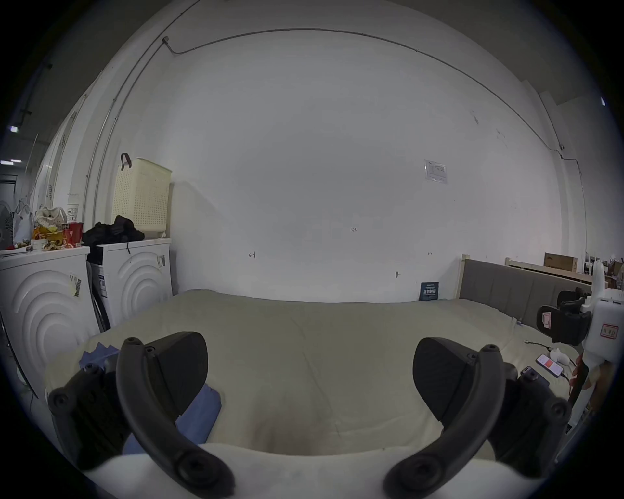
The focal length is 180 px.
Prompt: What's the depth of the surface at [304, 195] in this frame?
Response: Roughly 114.1 cm.

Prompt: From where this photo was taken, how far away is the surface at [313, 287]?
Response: Roughly 118.4 cm.

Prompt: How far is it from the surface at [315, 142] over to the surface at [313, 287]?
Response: Roughly 96.9 cm.

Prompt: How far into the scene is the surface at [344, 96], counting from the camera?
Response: Roughly 107.5 cm.

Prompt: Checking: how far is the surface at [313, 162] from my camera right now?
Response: Roughly 112.4 cm.

